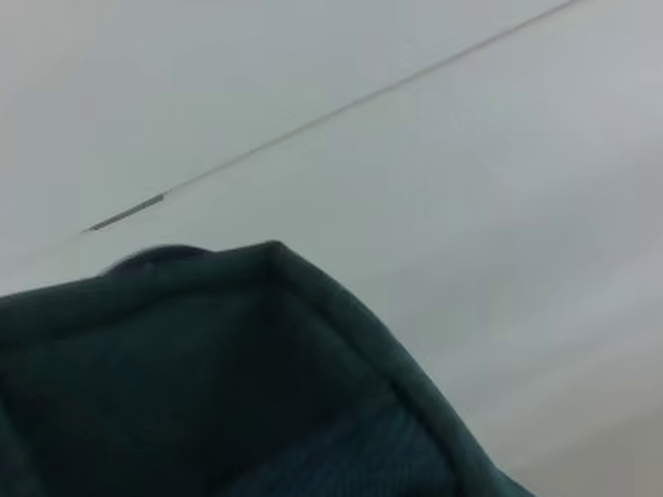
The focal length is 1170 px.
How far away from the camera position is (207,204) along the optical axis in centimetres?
66.4

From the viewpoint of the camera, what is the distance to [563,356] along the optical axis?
46.55 inches

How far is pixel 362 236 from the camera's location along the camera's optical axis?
772mm

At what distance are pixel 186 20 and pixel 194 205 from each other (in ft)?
0.506

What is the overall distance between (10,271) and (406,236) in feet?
0.908

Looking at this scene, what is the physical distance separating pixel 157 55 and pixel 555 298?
56.7 centimetres

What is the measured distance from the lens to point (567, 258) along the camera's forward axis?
37.34 inches

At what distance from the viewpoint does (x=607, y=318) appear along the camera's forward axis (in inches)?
44.52

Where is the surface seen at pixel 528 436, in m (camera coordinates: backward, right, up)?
(-1.420, 0.235, -0.225)

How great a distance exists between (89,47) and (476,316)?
53.5cm

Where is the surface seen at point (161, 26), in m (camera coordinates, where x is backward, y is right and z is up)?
(-0.523, -0.075, 0.098)

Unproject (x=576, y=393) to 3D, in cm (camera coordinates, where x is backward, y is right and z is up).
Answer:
(-134.3, 27.5, -16.4)

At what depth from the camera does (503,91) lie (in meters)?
0.689

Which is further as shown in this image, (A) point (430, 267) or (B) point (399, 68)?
(A) point (430, 267)

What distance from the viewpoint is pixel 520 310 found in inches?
39.73

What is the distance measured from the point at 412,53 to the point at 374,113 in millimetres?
47

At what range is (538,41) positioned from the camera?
65.8cm

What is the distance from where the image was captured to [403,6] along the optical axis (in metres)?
0.581

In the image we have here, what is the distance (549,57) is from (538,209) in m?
0.188

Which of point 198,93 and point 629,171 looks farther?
point 629,171
